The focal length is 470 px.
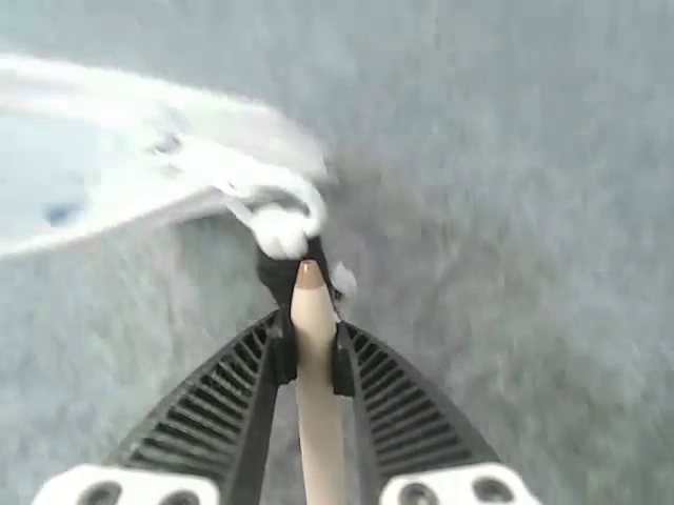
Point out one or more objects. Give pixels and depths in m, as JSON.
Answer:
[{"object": "stick", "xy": [317, 422], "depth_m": 0.134}]

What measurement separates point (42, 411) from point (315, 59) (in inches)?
11.93

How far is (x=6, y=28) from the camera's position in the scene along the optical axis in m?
0.500

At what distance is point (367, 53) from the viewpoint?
1.177 ft

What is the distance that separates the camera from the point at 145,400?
0.862ft

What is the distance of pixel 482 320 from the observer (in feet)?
0.794

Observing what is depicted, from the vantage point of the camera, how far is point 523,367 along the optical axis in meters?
0.227

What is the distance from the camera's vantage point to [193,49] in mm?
408

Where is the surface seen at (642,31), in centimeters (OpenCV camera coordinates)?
(19.5, -14.7, 31.3)

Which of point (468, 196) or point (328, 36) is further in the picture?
point (328, 36)

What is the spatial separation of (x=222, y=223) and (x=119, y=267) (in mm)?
75

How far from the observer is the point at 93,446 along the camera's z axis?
0.260 meters

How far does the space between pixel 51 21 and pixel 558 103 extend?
0.493 meters

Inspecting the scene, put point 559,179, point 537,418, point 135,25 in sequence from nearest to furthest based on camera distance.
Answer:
1. point 537,418
2. point 559,179
3. point 135,25

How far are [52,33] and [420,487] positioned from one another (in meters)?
0.560

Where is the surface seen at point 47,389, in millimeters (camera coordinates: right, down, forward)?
(-180, 83, 287)

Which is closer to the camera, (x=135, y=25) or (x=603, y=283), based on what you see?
(x=603, y=283)

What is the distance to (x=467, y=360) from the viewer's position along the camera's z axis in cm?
23.4
